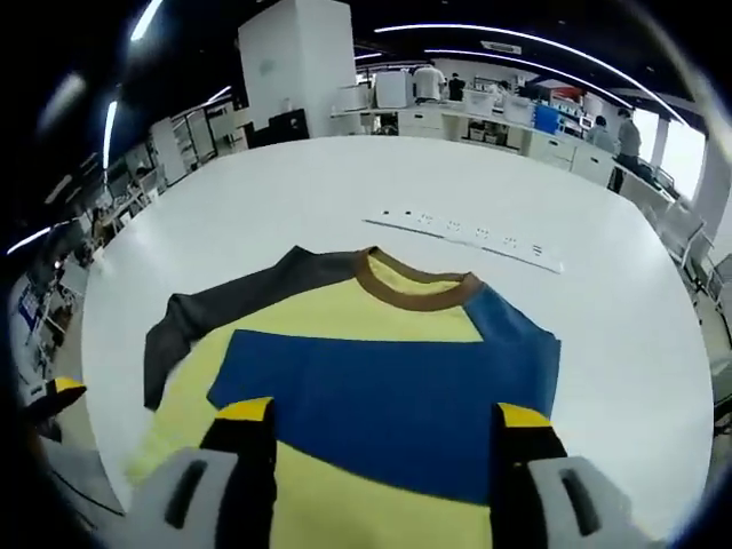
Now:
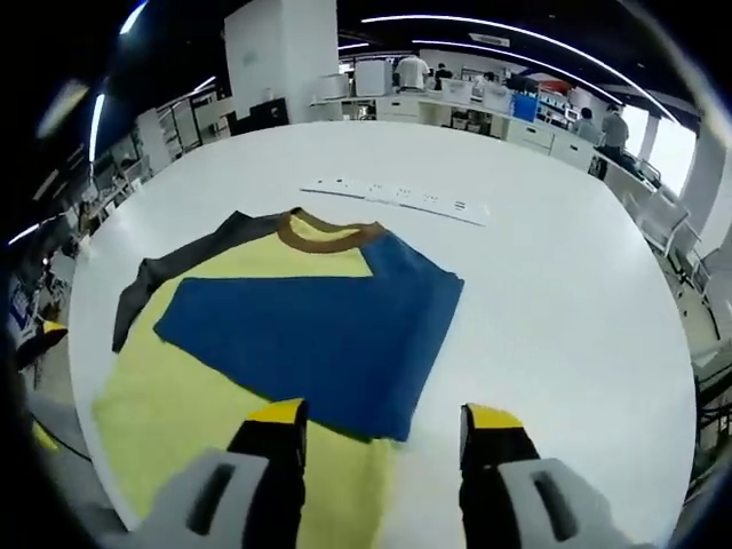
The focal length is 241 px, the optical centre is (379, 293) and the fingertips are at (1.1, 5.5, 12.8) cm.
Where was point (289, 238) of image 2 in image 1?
[374, 287]
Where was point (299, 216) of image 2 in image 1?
[378, 258]
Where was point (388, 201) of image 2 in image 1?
[468, 243]
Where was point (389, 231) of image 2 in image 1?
[485, 283]
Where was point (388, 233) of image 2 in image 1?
[485, 287]
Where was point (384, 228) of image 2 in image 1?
[479, 279]
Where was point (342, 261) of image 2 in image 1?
[444, 321]
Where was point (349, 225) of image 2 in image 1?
[442, 275]
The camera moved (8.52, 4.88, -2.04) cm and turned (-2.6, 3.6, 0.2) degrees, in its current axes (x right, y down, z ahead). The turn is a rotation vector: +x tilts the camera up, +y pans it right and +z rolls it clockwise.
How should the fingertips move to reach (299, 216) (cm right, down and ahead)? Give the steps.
Match in image 1: (378, 258)
Lens distortion: too large to triangulate
Depth ~ 29.1 cm
Right of the camera ~ -10.5 cm
Down from the camera ~ -10.0 cm
Offset = (right, down, depth) - fingertips = (-10.5, -10.0, 29.1) - (1.1, 5.5, 12.8) = (-11.6, -15.5, 16.3) cm
Between the fingers? no
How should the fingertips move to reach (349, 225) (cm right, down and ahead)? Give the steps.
Match in image 1: (442, 275)
Lens distortion: small
Without the rotation = (442, 275) rotated by (2.6, -3.6, -0.2) degrees = (426, 264)
Parallax in x = 426 - 349 = 77 px
Pixels from centre = 426 - 379 = 47 px
Depth = (focal length * move right - pixels from centre * move ahead) / parallax = (241 * 8.52 - 47 * (-2.04)) / 77 = (2053.32 - (-95.88)) / 77 = 2149.2 / 77 = 27.9 cm
Right of the camera ~ -3.6 cm
Down from the camera ~ -8.1 cm
Offset = (right, down, depth) - fingertips = (-3.6, -8.1, 27.9) - (1.1, 5.5, 12.8) = (-4.7, -13.6, 15.1) cm
Between the fingers? no
